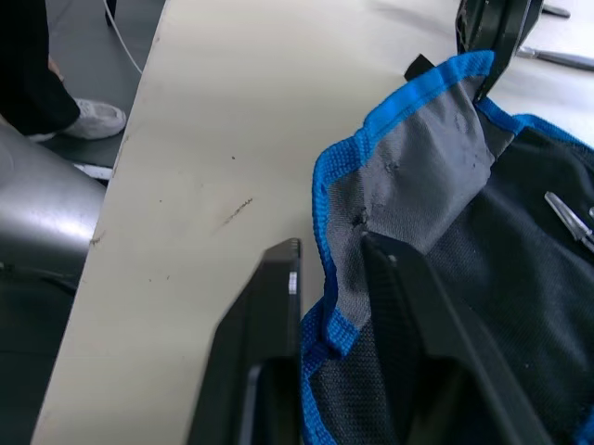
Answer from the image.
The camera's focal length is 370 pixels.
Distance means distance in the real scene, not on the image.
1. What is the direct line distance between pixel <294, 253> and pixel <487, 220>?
96 millimetres
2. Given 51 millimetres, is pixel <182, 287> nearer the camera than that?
No
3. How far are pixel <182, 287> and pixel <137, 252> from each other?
roughly 20 millimetres
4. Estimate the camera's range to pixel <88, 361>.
I'd estimate 101 millimetres.
